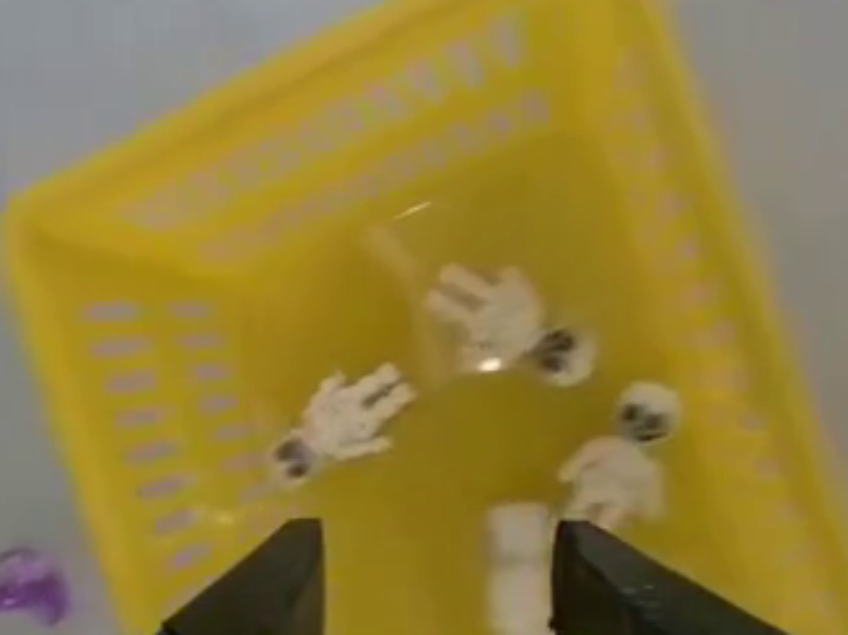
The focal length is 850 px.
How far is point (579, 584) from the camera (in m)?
0.095
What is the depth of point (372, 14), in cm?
12.3
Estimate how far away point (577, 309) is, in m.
0.164
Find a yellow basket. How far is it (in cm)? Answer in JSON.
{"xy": [473, 133], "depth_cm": 15.4}
